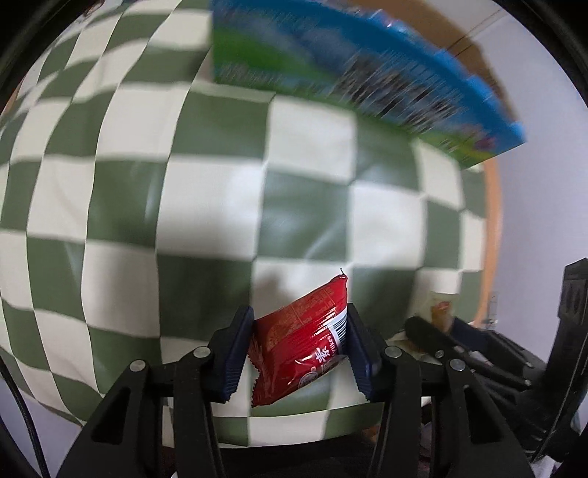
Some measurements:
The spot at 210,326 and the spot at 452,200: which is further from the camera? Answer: the spot at 452,200
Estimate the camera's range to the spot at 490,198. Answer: 8.9 inches
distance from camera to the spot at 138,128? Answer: 4.9 inches
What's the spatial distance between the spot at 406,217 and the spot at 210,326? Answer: 7.2 inches
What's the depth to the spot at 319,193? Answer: 6.5 inches
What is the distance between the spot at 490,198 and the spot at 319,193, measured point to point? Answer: 10.3 inches
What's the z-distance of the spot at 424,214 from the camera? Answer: 7.7 inches
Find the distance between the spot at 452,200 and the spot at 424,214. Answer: 2.2 inches
